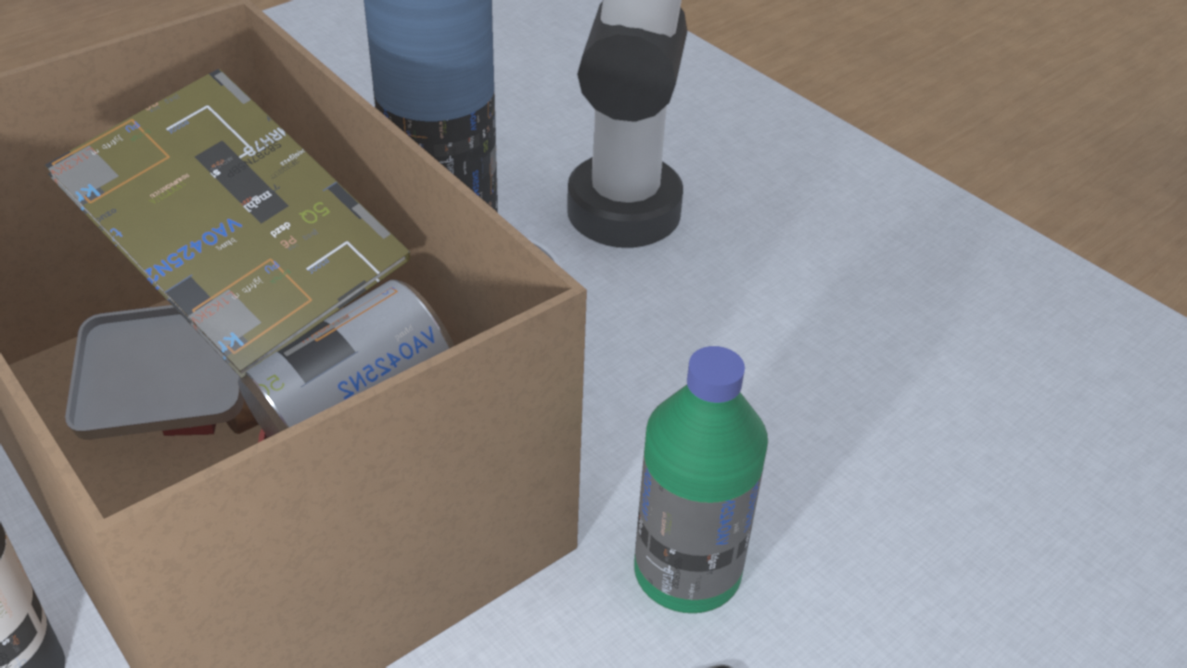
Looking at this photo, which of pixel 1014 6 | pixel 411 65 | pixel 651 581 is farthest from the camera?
pixel 1014 6

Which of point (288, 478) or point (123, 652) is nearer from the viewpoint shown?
point (288, 478)

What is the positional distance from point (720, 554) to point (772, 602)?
0.070 m

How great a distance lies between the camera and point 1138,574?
775 millimetres

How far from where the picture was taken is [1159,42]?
2.586m

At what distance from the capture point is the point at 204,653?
0.594m

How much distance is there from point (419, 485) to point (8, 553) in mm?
216

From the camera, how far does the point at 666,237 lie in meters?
1.005

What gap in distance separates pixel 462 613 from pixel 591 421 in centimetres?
18.3

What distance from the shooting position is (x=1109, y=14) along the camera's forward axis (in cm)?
267.0

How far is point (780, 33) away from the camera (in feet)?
8.401

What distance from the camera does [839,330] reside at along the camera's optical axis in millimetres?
935

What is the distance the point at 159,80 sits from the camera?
32.46 inches

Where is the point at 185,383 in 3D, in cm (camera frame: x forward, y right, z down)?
(81.2, -27.4, 3.3)

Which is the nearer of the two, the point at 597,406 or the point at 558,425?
the point at 558,425

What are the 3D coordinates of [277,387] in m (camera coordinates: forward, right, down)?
(0.662, -0.173, 0.029)

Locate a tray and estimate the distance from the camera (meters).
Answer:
[146,376], 0.816 meters

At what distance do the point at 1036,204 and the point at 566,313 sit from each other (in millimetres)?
1733
